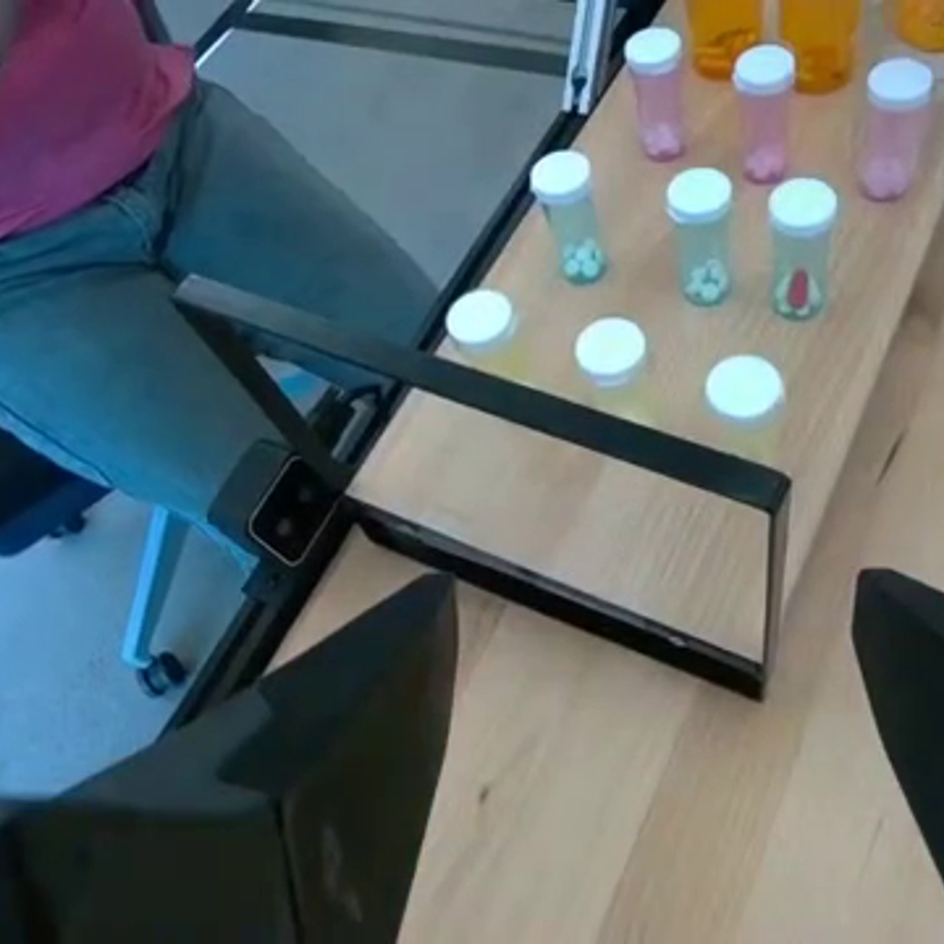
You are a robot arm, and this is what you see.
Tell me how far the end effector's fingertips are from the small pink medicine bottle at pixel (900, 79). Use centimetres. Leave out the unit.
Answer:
33.8
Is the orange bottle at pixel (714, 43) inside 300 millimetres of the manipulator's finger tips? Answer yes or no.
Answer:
No
